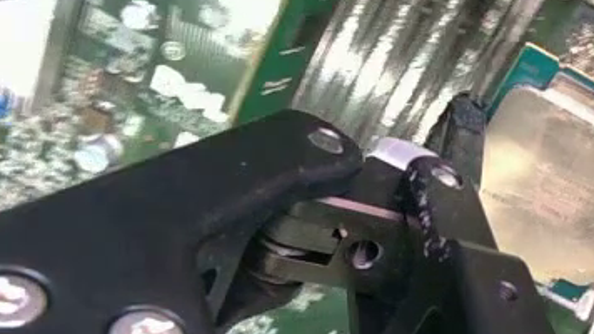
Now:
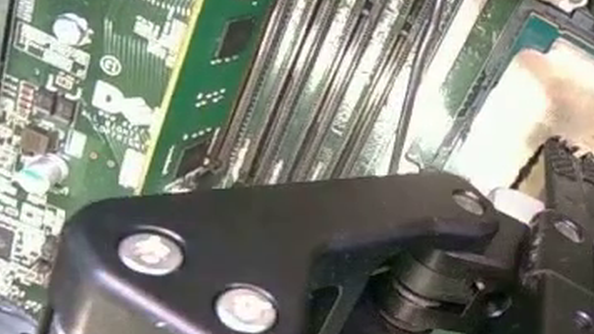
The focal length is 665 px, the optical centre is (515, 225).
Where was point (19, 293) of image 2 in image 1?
hidden
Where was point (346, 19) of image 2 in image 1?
[406, 15]
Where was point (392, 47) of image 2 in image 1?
[449, 45]
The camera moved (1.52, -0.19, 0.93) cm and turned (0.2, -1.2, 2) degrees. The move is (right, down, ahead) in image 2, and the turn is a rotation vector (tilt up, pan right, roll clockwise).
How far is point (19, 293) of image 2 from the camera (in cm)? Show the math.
Same point in image 1: hidden, so can't triangulate
Estimated depth ≈ 21.0 cm
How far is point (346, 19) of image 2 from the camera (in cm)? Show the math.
Same point in image 1: (406, 15)
Lens distortion: small
With the camera's turn undone = (406, 15) rotated by (-0.2, 1.2, -2) degrees = (413, 22)
Parallax in x = 413 - 346 = 67 px
Pixels from centre = 413 - 515 = -102 px
Depth = (focal length · move right - pixels from centre · move ahead) / parallax = (665 · 1.52 - (-102) · 0.93) / 67 = (1010.8 - (-94.86)) / 67 = 1105.66 / 67 = 16.5 cm
